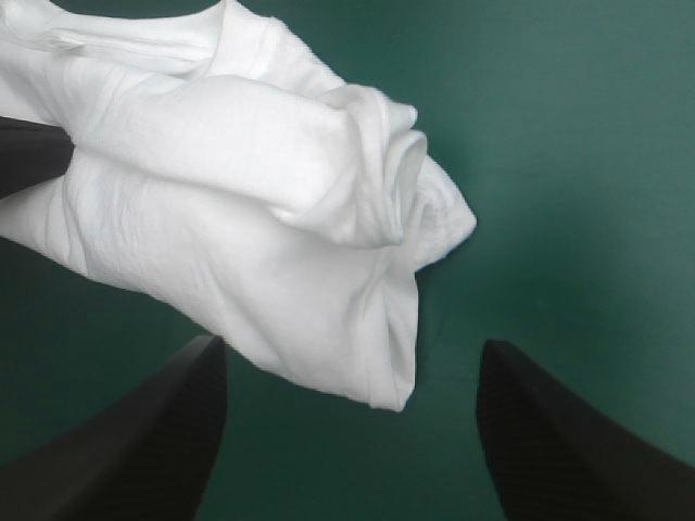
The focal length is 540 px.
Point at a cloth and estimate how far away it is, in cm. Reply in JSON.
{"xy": [254, 190], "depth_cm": 17.2}
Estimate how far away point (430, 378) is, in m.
0.217
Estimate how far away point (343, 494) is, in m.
0.233
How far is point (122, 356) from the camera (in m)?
0.273
